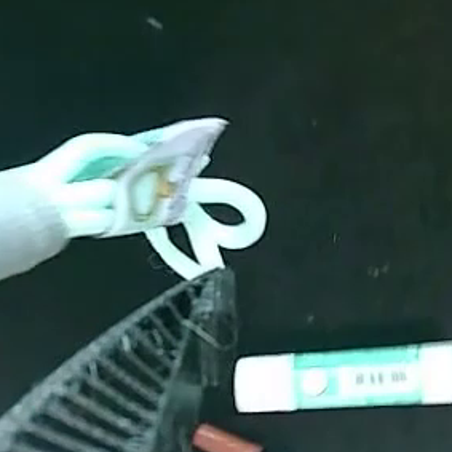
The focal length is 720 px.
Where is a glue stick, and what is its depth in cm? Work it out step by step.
Position in the image: (344, 377)
Edge pixels: (346, 350), (349, 408)
Span in pixels = sqrt((349 - 346)^2 + (408 - 350)^2) = 58 px
Real span: about 2.1 cm
Distance = focal length * real span / span in pixels = 720 * 2.1 / 58 = 26.1 cm
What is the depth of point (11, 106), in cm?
29.9
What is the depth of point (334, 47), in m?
0.286
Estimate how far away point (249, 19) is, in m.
0.290
